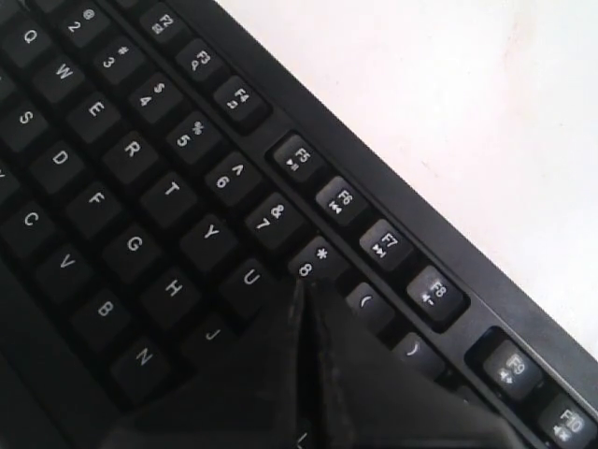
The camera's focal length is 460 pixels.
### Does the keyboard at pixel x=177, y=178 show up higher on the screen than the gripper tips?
Yes.

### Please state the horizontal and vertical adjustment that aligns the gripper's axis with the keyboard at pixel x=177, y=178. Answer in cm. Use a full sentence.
For a straight-on approach to the keyboard, shift the end effector 3.9 cm to the left and 3.1 cm up.

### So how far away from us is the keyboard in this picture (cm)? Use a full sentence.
Looking through the camera, the keyboard is about 14.6 cm away.

